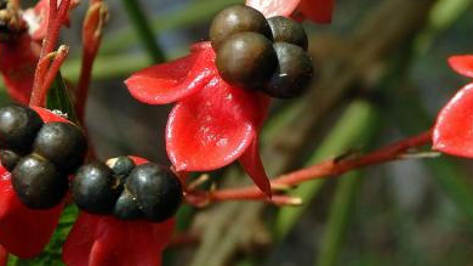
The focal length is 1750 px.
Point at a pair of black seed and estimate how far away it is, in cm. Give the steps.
Pixel: (127, 190)
Endpoints: (72, 184), (181, 196)
Apparent span = √((181 - 72)² + (196 - 184)²) = 110 px
Real span ≈ 1.2 cm
Depth = focal length · real span / apparent span = 1750 · 1.2 / 110 = 19.1 cm
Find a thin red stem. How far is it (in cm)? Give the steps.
Pixel: (312, 171)
Endpoints: (191, 203), (431, 137)
Apparent span = √((431 - 191)² + (203 - 137)²) = 249 px
Real span ≈ 3.0 cm
Depth = focal length · real span / apparent span = 1750 · 3.0 / 249 = 21.1 cm
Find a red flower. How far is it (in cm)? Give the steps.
Pixel: (205, 114)
Endpoints: (157, 64), (269, 191)
Apparent span = √((269 - 157)² + (191 - 64)²) = 169 px
Real span ≈ 2.0 cm
Depth = focal length · real span / apparent span = 1750 · 2.0 / 169 = 20.7 cm
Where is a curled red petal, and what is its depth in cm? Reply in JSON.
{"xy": [127, 264], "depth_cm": 19.9}
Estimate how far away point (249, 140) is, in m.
0.202
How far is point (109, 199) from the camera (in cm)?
19.5
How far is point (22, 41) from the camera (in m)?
0.230
